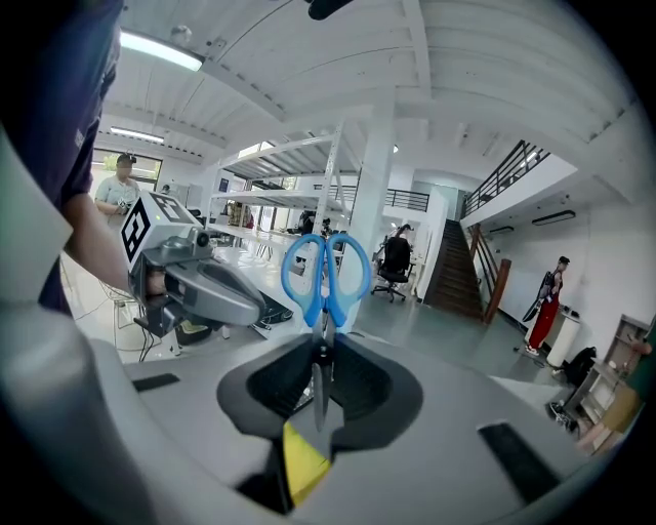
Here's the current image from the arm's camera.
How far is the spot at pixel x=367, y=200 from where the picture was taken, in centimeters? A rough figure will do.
130

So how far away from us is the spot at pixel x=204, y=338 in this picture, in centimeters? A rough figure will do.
116

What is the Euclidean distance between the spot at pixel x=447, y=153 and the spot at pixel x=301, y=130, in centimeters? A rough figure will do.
544

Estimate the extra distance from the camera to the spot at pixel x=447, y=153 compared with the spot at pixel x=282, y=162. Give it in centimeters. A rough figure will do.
250

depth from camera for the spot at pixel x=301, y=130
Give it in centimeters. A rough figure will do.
180

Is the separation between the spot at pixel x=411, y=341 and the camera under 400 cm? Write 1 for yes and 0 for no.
1

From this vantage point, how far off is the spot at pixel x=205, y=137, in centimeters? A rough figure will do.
219

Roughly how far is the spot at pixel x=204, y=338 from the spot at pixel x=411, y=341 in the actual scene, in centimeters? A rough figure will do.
212

